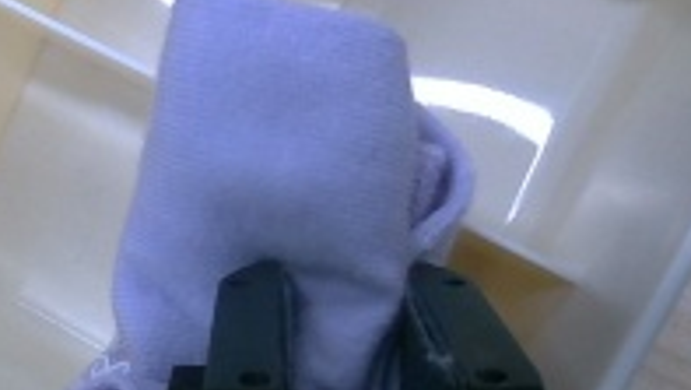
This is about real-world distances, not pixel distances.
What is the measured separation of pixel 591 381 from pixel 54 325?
128 millimetres

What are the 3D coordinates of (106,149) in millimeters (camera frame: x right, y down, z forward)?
(-53, -10, 168)

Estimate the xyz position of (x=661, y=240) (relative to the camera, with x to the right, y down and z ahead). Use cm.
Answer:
(3.6, 0.6, 9.2)

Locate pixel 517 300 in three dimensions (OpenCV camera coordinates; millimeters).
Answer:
(33, 20, 148)

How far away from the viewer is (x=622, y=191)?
120 mm

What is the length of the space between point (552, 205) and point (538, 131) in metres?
0.015

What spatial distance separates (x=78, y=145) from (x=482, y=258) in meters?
0.091

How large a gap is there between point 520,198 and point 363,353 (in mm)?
74

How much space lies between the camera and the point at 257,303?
0.294 ft

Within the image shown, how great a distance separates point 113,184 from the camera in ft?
0.549

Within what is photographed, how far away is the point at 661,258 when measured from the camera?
3.50 inches

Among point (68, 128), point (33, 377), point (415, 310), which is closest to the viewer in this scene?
point (415, 310)

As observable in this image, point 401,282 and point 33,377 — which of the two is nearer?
point 401,282

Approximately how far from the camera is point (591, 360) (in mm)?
85

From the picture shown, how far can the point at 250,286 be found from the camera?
0.308 ft

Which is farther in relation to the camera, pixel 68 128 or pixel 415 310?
pixel 68 128

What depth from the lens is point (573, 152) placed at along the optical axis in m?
0.158

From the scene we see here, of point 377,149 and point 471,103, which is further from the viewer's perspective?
point 471,103

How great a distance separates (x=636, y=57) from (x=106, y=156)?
11.0 centimetres

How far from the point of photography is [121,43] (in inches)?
6.57

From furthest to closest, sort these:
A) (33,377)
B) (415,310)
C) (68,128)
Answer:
(68,128)
(33,377)
(415,310)

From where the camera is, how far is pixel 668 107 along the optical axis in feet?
0.382

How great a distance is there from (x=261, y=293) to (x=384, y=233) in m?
0.018
